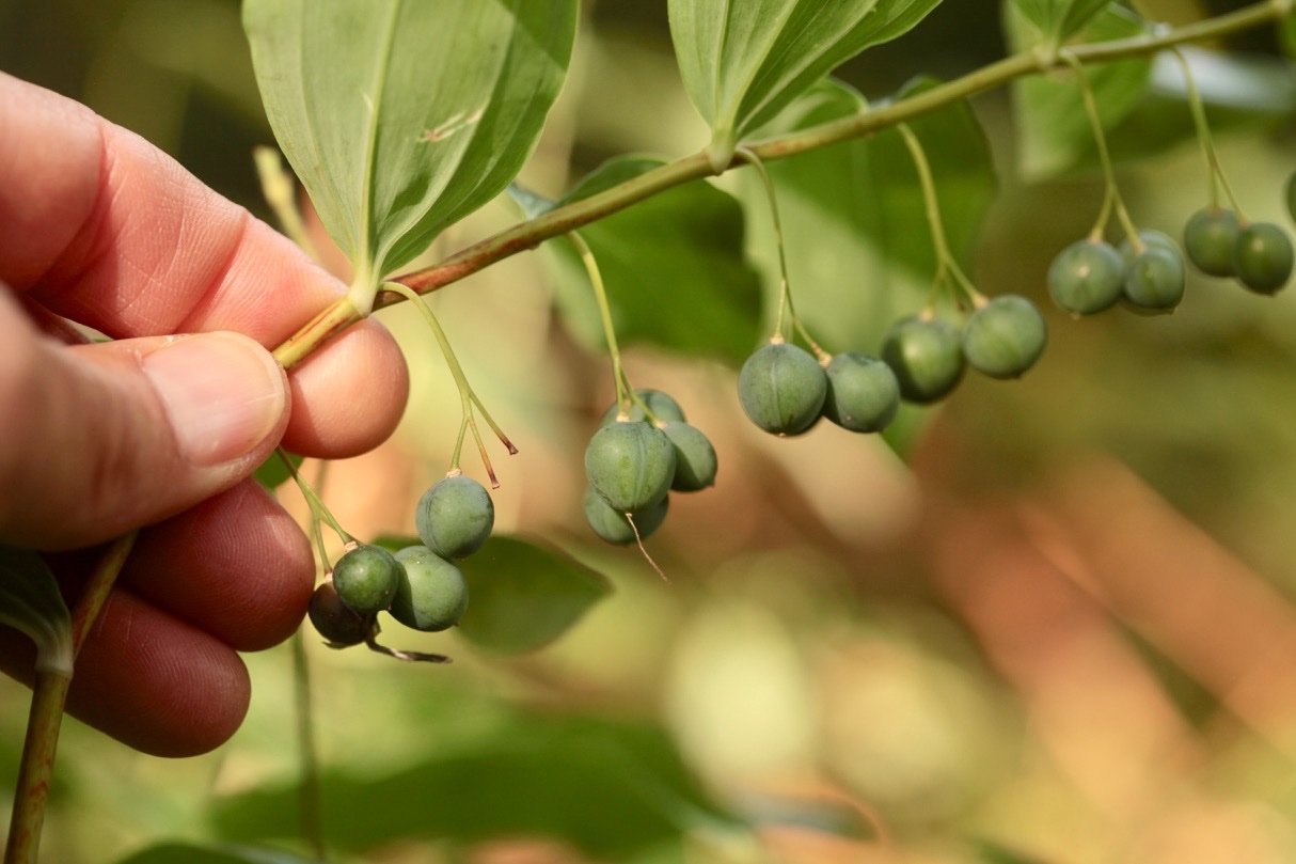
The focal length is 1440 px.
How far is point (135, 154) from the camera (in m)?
0.164
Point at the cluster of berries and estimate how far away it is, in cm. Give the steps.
Position in the image: (888, 375)
Opposite edges: (743, 406), (1046, 328)
Size in the image = sqrt((1046 - 743)^2 + (406 - 328)^2) = 313 px
True size ≈ 3.6 cm
Distance from the camera = focal length * true size / size in the image = 1440 * 3.6 / 313 = 16.6 cm
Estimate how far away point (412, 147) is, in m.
0.147
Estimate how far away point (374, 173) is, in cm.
14.8
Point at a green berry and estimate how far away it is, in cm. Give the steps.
Position in the image: (781, 388)
Opposite edges: (762, 345), (801, 433)
Size in the image = sqrt((801 - 762)^2 + (433 - 345)^2) = 96 px
True size ≈ 1.0 cm
Distance from the camera = focal length * true size / size in the image = 1440 * 1.0 / 96 = 15.0 cm
